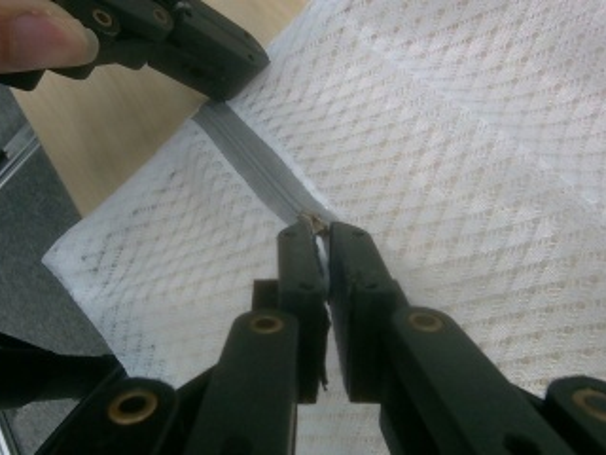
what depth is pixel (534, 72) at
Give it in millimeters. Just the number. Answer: 140
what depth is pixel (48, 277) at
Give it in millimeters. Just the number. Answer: 940
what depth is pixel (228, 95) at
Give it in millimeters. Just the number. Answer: 164
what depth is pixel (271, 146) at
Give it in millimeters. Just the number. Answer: 161
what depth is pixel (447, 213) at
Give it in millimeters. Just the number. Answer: 141
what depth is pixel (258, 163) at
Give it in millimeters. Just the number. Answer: 160
